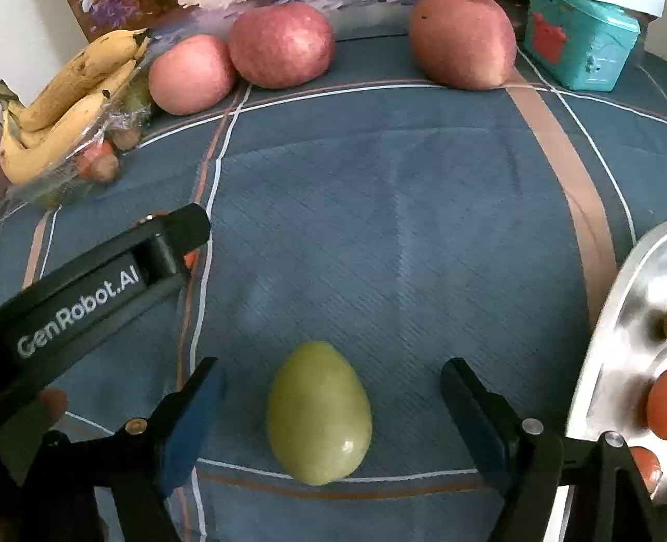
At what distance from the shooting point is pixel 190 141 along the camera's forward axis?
0.197m

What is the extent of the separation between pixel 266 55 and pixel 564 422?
0.851 ft

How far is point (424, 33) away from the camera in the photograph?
0.147m

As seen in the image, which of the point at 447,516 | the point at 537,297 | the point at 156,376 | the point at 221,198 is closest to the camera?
the point at 447,516

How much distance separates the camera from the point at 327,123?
0.577 feet

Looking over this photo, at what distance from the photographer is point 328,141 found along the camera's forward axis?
0.170 m

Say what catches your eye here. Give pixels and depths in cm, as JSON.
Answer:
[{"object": "green fruit", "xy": [318, 412], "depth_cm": 9.3}]

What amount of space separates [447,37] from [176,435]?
0.221 meters

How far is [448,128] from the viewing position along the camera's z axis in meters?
0.158

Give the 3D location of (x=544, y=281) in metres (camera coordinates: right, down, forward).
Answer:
(0.093, 0.004, 0.119)

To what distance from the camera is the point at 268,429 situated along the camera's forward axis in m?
0.100

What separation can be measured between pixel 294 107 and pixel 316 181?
0.226 ft

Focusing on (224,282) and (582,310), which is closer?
(582,310)

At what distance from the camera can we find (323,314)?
0.135m

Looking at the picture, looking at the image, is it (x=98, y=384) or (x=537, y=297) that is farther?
(x=98, y=384)

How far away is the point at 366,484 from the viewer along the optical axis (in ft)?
0.347

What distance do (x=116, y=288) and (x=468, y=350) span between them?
0.122 metres

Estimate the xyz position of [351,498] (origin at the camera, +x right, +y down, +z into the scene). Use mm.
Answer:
(7, 91, 104)
